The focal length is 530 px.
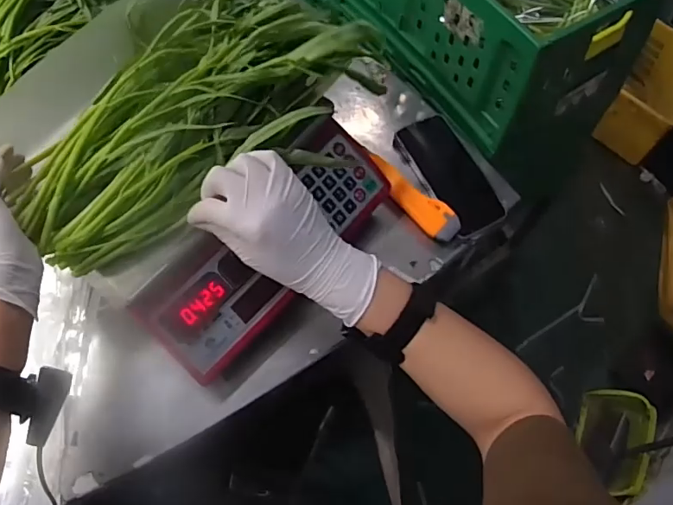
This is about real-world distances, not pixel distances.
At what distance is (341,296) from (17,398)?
0.910 feet

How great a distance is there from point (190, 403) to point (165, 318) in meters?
0.104

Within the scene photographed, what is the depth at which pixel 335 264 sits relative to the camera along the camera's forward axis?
437 millimetres

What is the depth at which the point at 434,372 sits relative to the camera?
1.416 ft

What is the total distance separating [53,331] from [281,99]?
13.89 inches

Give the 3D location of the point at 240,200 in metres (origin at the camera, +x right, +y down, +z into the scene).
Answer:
(-0.074, -0.040, 0.403)

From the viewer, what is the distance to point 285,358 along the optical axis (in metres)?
0.537

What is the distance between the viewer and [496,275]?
1.460 m

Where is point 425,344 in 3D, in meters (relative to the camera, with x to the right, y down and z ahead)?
(0.076, 0.075, 0.432)

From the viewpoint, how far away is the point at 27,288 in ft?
1.257

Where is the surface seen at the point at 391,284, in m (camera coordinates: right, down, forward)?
(0.046, 0.026, 0.438)

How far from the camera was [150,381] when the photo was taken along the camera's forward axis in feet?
1.723

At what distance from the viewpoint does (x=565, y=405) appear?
54.69 inches

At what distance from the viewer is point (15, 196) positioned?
17.36 inches

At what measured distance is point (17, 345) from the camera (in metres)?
0.369
